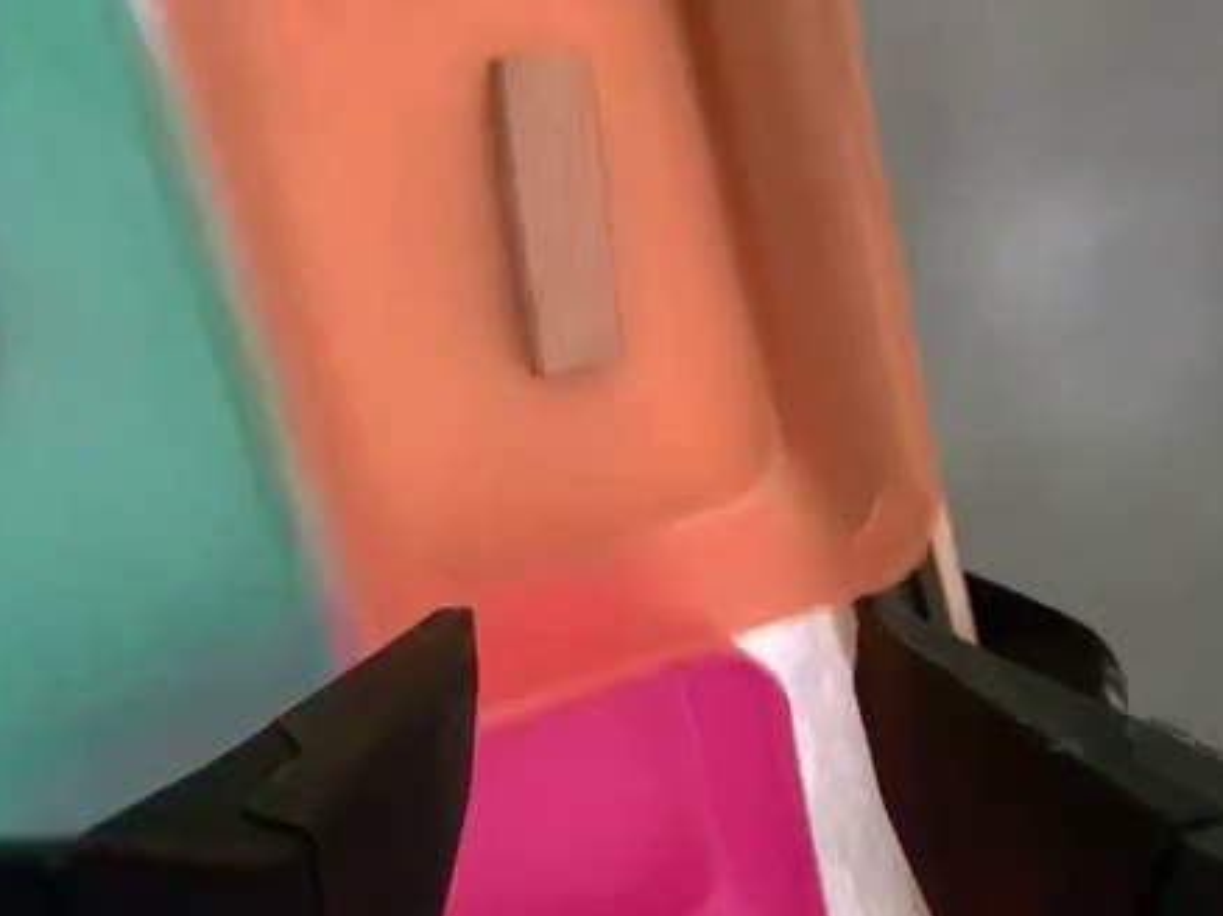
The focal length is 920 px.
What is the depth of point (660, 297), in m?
0.25
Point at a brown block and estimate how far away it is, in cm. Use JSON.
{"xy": [562, 213], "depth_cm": 23.1}
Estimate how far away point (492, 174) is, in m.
0.24
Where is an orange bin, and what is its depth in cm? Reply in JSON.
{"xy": [654, 336], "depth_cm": 25.1}
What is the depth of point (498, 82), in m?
0.23
